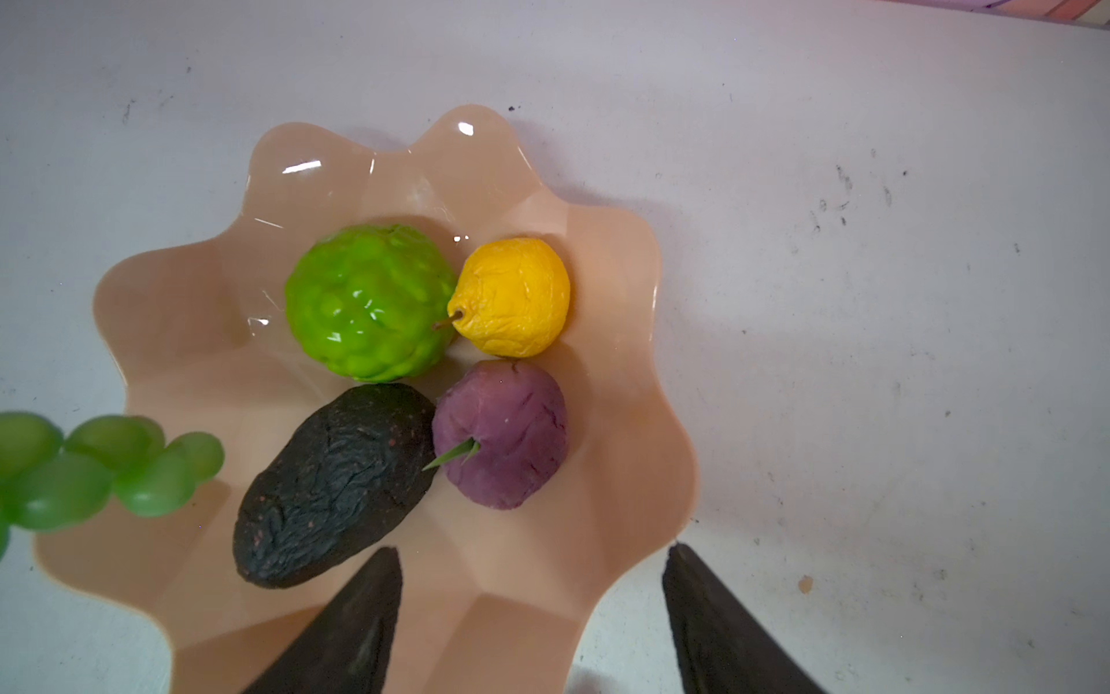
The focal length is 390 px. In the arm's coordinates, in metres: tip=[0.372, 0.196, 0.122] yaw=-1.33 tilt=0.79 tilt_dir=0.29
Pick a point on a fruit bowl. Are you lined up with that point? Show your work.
Fruit bowl: pixel (510, 576)
Where the gripper would land if lowered vertically: (540, 532)
Error right in the picture ≈ -0.012 m
Error up in the picture ≈ -0.017 m
Picture right, in the arm's axes = (cos(yaw), sin(yaw)) = (cos(-1.33), sin(-1.33)) = (0.238, -0.971)
Picture up, in the arm's axes = (-sin(yaw), cos(yaw)) = (0.971, 0.238)
Move = error right * picture right + error up * picture up = -0.012 * (0.238, -0.971) + (-0.017) * (0.971, 0.238) = (-0.019, 0.008) m
Goal = tip + move = (0.372, 0.196) + (-0.019, 0.008) = (0.353, 0.204) m
Length of the move = sqrt((-0.019)^2 + 0.008^2) = 0.021 m
Lined up (within 0.02 m)? 0.021 >= 0.02, so no
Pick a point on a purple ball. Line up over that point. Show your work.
Purple ball: pixel (503, 408)
Where the gripper would land if lowered vertically: (540, 532)
Error right in the picture ≈ -0.013 m
Error up in the picture ≈ 0.043 m
Picture right, in the arm's axes = (cos(yaw), sin(yaw)) = (cos(-1.33), sin(-1.33)) = (0.238, -0.971)
Picture up, in the arm's axes = (-sin(yaw), cos(yaw)) = (0.971, 0.238)
Move = error right * picture right + error up * picture up = -0.013 * (0.238, -0.971) + 0.043 * (0.971, 0.238) = (0.039, 0.023) m
Goal = tip + move = (0.372, 0.196) + (0.039, 0.023) = (0.411, 0.219) m
Length of the move = sqrt(0.039^2 + 0.023^2) = 0.045 m
Lined up to begin with (within 0.02 m)? 0.045 >= 0.02, so no
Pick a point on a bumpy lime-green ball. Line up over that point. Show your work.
Bumpy lime-green ball: pixel (372, 283)
Where the gripper would land if lowered vertically: (540, 532)
Error right in the picture ≈ -0.065 m
Error up in the picture ≈ 0.089 m
Picture right, in the arm's axes = (cos(yaw), sin(yaw)) = (cos(-1.33), sin(-1.33)) = (0.238, -0.971)
Picture up, in the arm's axes = (-sin(yaw), cos(yaw)) = (0.971, 0.238)
Move = error right * picture right + error up * picture up = -0.065 * (0.238, -0.971) + 0.089 * (0.971, 0.238) = (0.071, 0.084) m
Goal = tip + move = (0.372, 0.196) + (0.071, 0.084) = (0.443, 0.280) m
Length of the move = sqrt(0.071^2 + 0.084^2) = 0.110 m
Lined up to begin with (within 0.02 m)? 0.110 >= 0.02, so no
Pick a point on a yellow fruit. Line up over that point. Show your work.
Yellow fruit: pixel (510, 302)
Where the gripper would land if lowered vertically: (540, 532)
Error right in the picture ≈ -0.011 m
Error up in the picture ≈ 0.083 m
Picture right, in the arm's axes = (cos(yaw), sin(yaw)) = (cos(-1.33), sin(-1.33)) = (0.238, -0.971)
Picture up, in the arm's axes = (-sin(yaw), cos(yaw)) = (0.971, 0.238)
Move = error right * picture right + error up * picture up = -0.011 * (0.238, -0.971) + 0.083 * (0.971, 0.238) = (0.078, 0.030) m
Goal = tip + move = (0.372, 0.196) + (0.078, 0.030) = (0.450, 0.226) m
Length of the move = sqrt(0.078^2 + 0.030^2) = 0.084 m
Lined up to begin with (within 0.02 m)? 0.084 >= 0.02, so no
